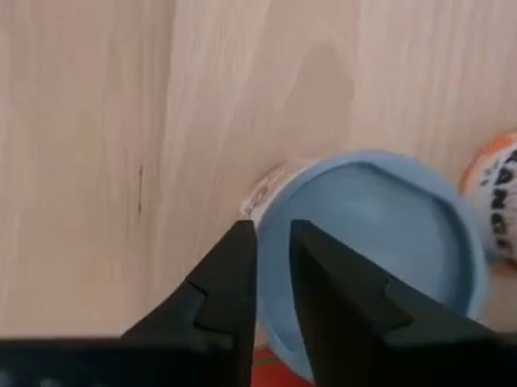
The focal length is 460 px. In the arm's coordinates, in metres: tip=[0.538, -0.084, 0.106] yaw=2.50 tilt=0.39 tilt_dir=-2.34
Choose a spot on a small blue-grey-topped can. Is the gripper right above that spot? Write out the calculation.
Small blue-grey-topped can: at (368, 195)
Where the gripper would land: (240, 214)
Error right in the image ~ 0.029 m
Error up in the image ~ 0.012 m
Image right, in the arm's axes = (cos(yaw), sin(yaw)) = (cos(2.50), sin(2.50)) = (-0.801, 0.598)
Image up, in the arm's axes = (-sin(yaw), cos(yaw)) = (-0.598, -0.801)
Move = error right * image right + error up * image up = 0.029 * (-0.801, 0.598) + 0.012 * (-0.598, -0.801) = (-0.030, 0.008) m
New position = tip + move = (0.538, -0.084) + (-0.030, 0.008) = (0.508, -0.076) m
Distance to move = sqrt((-0.030)**2 + 0.008**2) = 0.031 m
Lined up (within 0.02 m)? 0.031 >= 0.02, so no
